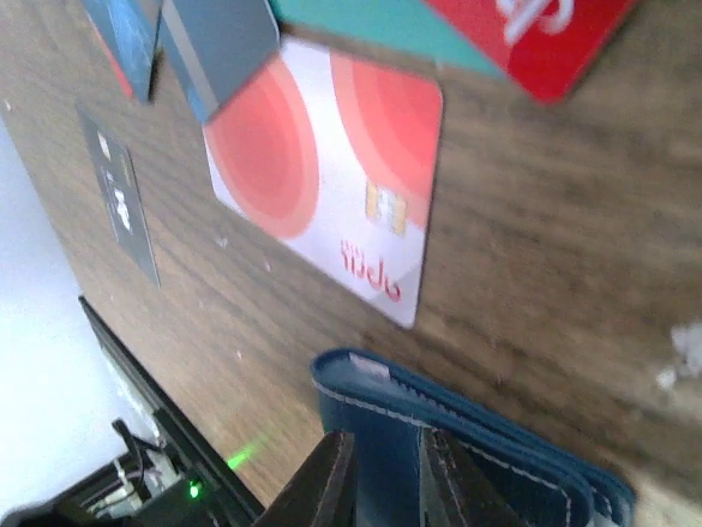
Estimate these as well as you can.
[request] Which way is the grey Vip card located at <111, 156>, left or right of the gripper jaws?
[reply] left
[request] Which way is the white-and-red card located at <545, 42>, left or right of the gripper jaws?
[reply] right
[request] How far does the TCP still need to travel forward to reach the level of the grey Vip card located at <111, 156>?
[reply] about 148 millimeters
